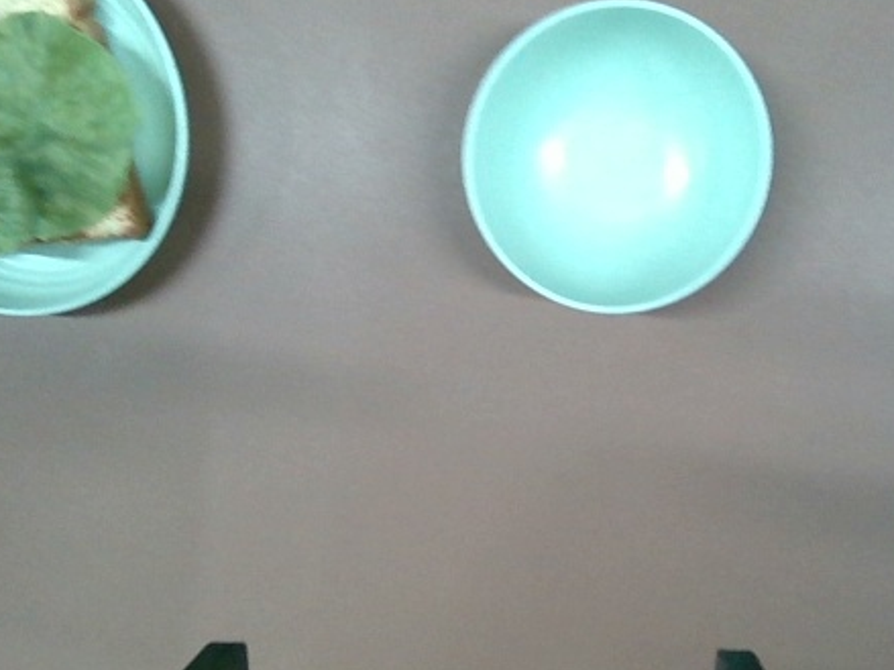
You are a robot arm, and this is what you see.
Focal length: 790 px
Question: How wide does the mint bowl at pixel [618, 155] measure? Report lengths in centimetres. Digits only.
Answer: 13.8

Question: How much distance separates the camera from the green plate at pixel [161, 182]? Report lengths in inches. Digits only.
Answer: 16.2

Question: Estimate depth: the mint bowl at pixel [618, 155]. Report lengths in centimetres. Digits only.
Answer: 39.0

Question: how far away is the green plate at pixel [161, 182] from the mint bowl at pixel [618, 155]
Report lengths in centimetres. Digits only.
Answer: 23.8

